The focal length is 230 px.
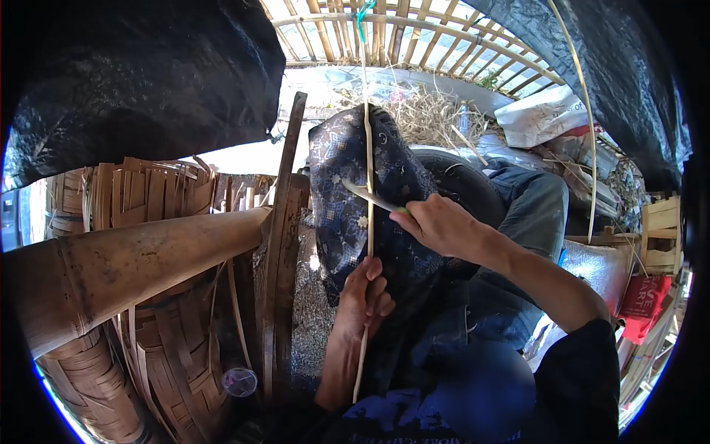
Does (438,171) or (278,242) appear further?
(438,171)

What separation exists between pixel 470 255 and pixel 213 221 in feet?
1.150

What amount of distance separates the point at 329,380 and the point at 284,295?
233 millimetres

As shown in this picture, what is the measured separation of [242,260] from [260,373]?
1.114ft

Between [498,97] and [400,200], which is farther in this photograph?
[498,97]

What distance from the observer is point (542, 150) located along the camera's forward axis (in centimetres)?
86.2

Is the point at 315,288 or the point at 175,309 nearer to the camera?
the point at 175,309

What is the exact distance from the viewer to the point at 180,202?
30.8cm

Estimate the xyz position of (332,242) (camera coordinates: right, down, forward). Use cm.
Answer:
(-2.9, 4.6, 35.7)

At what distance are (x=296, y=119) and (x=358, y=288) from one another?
0.339 metres

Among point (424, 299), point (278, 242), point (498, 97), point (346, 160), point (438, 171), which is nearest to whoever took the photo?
point (424, 299)

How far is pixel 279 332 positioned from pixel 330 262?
0.273 meters

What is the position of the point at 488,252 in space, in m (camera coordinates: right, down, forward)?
(0.172, 0.050, 0.243)

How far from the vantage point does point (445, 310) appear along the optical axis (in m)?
0.299

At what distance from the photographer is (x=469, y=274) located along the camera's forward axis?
16.15 inches

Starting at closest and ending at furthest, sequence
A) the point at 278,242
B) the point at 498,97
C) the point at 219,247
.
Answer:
the point at 219,247 → the point at 278,242 → the point at 498,97

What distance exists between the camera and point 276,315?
0.468m

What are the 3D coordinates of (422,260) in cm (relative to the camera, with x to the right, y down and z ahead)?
(10.6, 7.1, 31.9)

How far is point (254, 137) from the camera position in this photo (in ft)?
2.296

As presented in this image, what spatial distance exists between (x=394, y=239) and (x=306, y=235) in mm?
212

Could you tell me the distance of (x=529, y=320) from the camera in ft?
0.898

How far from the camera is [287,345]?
0.470 m

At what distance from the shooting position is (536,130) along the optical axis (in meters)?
0.766
